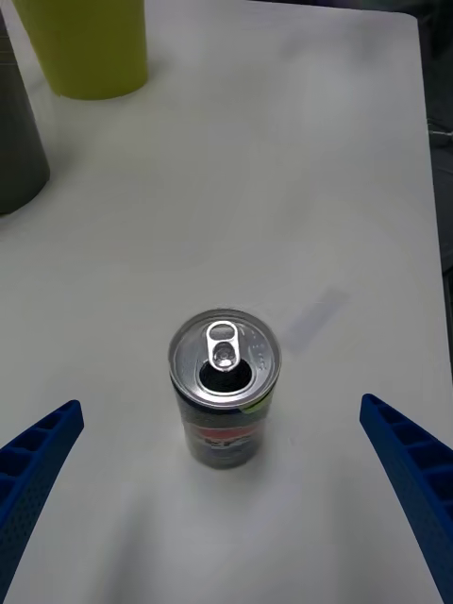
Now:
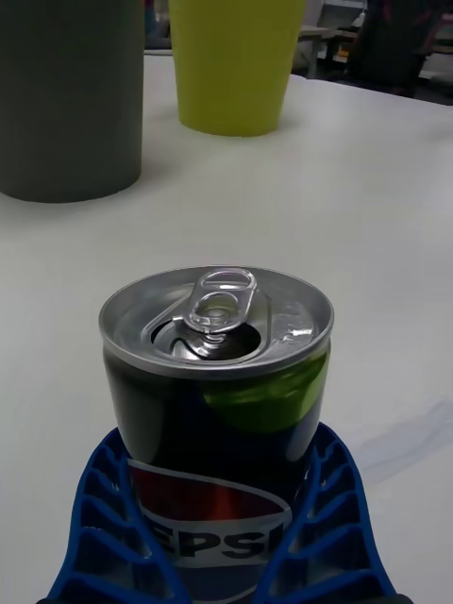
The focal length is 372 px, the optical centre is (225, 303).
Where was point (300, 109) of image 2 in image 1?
[162, 43]
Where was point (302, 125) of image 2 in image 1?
[170, 64]
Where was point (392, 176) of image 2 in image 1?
[262, 107]
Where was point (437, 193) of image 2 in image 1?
[301, 115]
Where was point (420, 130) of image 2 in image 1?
[276, 43]
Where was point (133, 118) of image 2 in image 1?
[26, 124]
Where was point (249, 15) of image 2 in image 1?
out of view
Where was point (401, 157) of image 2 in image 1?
[266, 81]
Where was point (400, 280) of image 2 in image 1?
[288, 209]
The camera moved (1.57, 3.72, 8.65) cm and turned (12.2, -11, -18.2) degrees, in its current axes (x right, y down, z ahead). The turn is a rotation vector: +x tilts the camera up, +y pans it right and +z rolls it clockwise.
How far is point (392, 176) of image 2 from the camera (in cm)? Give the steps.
Match in image 1: (262, 107)
Lens distortion: small
Corrected for the turn = (262, 107) rotated by (-12.2, 11, 18.2) degrees = (376, 222)
Parallax in y = 222 - 176 = 46 px
Pixels from centre = 222 - 303 = -81 px
Depth = (focal length * move down - pixels from centre * move ahead) / parallax = (372 * 3.72 - (-81) * 8.65) / 46 = (1383.84 - (-700.65)) / 46 = 2084.49 / 46 = 45.3 cm
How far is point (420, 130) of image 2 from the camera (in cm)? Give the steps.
Match in image 1: (276, 43)
Lens distortion: small
Corrected for the turn = (276, 43) rotated by (-12.2, 11, 18.2) degrees = (405, 171)
Parallax in y = 171 - 130 = 41 px
Pixels from centre = 171 - 303 = -132 px
Depth = (focal length * move down - pixels from centre * move ahead) / parallax = (372 * 3.72 - (-132) * 8.65) / 41 = (1383.84 - (-1141.8)) / 41 = 2525.64 / 41 = 61.6 cm
